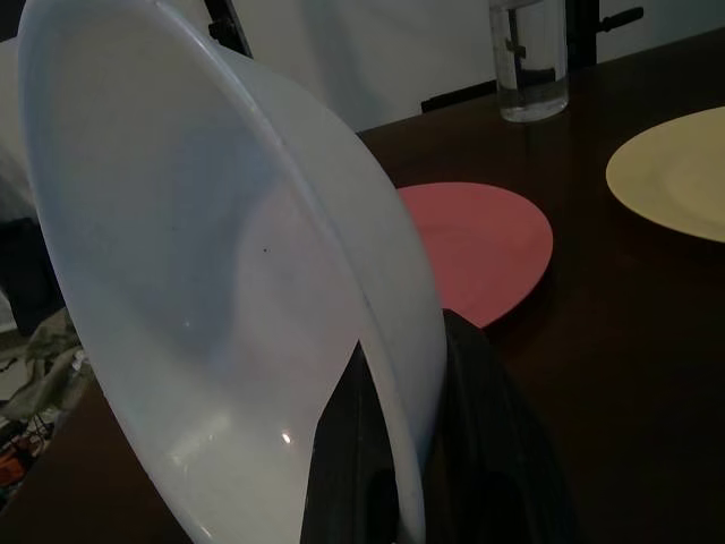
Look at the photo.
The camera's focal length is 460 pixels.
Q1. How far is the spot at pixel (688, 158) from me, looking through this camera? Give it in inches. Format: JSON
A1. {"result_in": 12.9}

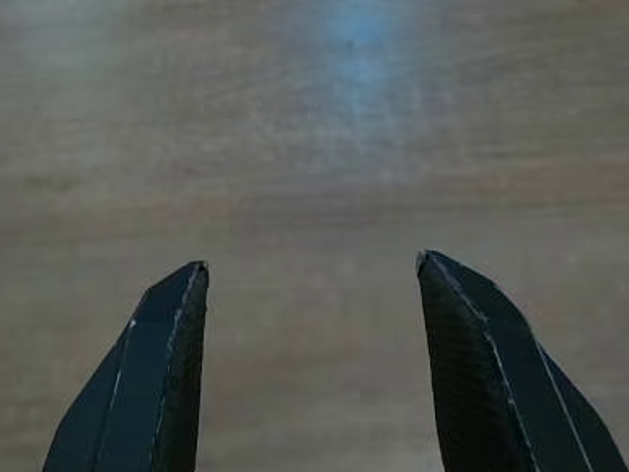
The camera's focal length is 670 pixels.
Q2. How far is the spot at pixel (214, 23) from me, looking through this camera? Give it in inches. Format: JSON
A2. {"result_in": 12.4}

